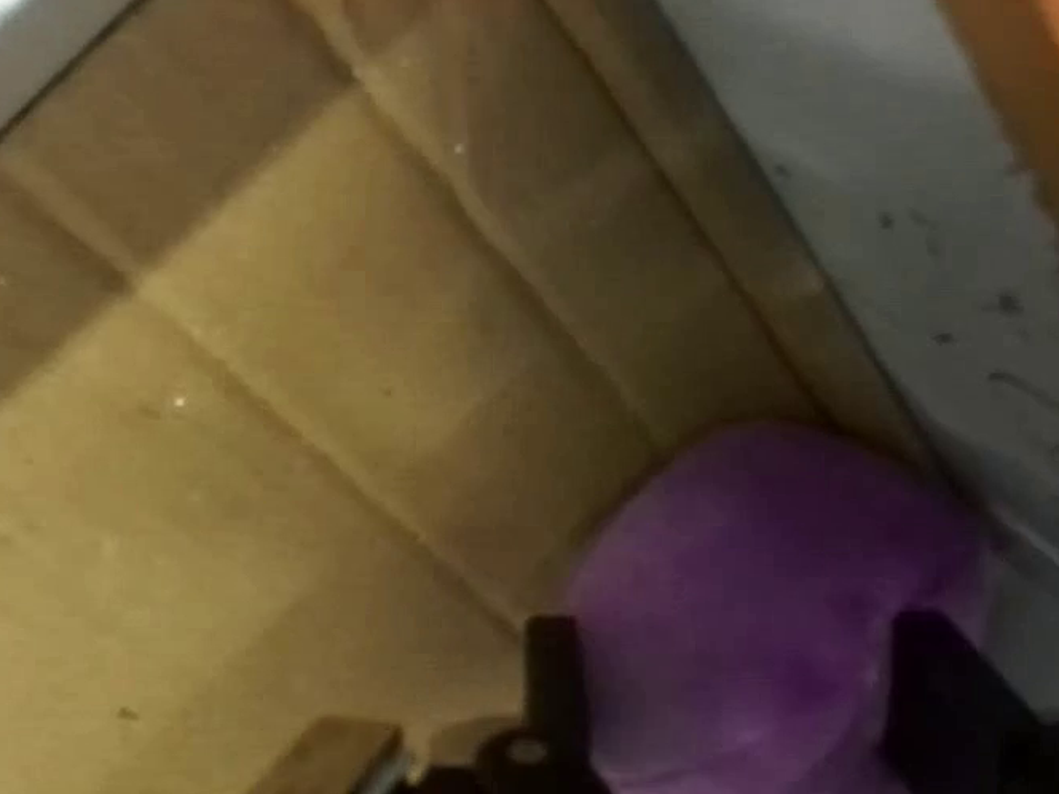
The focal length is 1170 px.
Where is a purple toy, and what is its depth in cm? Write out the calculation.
Pixel: (751, 566)
Opposite edges: (587, 545), (887, 714)
Size in pixels = √((887 - 587)² + (714 - 545)²) = 344 px
Physical size ≈ 4.9 cm
Distance from the camera = focal length · physical size / size in pixels = 1170 · 4.9 / 344 = 16.7 cm
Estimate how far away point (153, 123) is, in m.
0.145
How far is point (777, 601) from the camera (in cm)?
16.1
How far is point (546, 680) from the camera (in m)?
0.148
